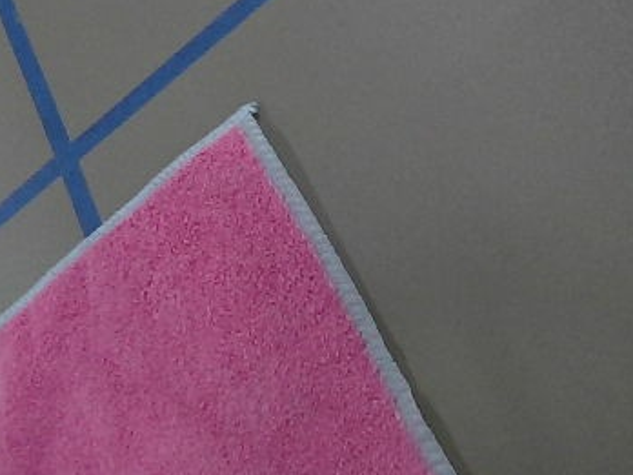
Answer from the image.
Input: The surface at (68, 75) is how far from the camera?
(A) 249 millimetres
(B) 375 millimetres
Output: B
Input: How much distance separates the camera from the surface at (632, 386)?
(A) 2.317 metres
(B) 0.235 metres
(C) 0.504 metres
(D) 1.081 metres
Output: B
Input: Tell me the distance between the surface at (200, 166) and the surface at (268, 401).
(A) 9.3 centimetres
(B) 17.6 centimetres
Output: A
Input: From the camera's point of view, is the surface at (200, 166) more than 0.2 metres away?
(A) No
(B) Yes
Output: B
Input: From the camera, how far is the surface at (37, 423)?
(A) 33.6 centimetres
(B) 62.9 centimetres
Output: A
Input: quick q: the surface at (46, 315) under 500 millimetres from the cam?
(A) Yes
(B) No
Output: A
